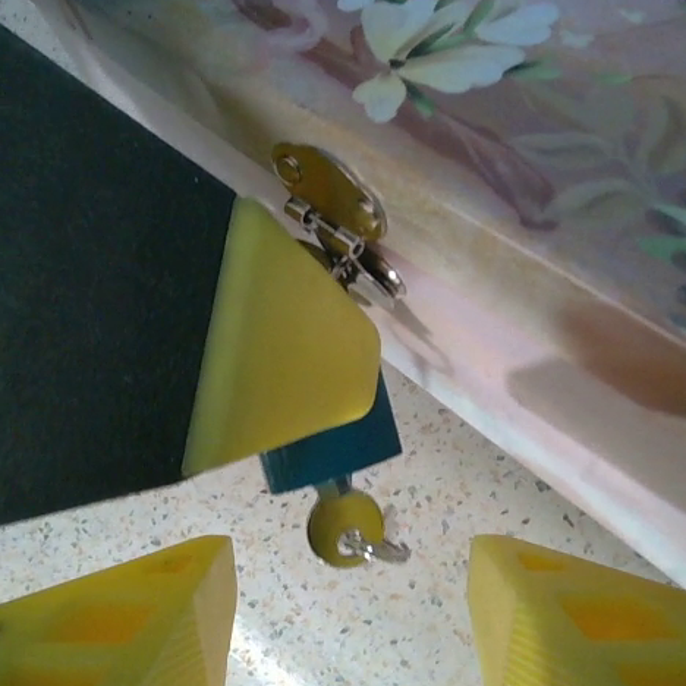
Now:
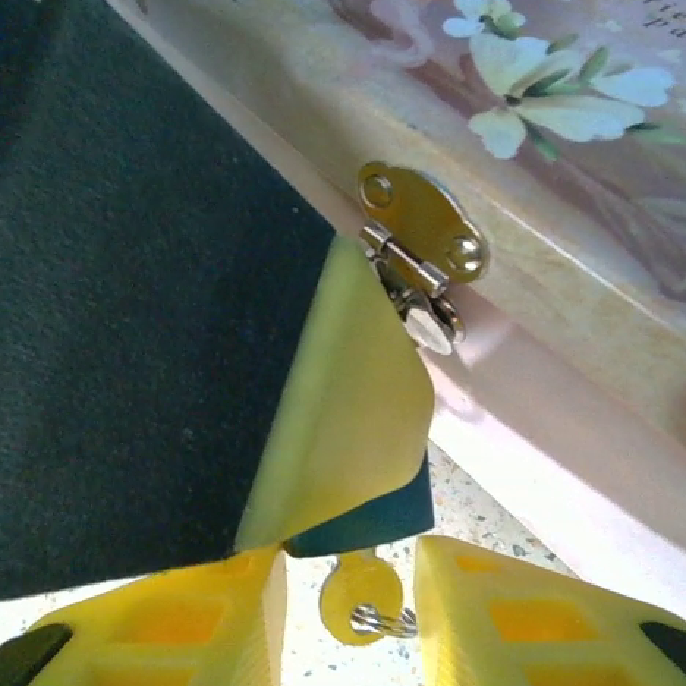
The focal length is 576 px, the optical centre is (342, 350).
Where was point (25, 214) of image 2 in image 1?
moved
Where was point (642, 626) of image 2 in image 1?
on the gripper
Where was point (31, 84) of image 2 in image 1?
moved
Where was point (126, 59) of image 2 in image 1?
moved
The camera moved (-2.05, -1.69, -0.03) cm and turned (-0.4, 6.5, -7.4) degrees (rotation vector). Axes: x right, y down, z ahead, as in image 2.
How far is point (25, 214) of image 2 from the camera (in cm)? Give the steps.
Match in image 1: it moved, so can't triangulate
Estimated depth ~ 4.9 cm
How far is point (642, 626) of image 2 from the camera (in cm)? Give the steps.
Match in image 1: it moves with the camera, so can't triangulate
Estimated depth ~ 6.2 cm
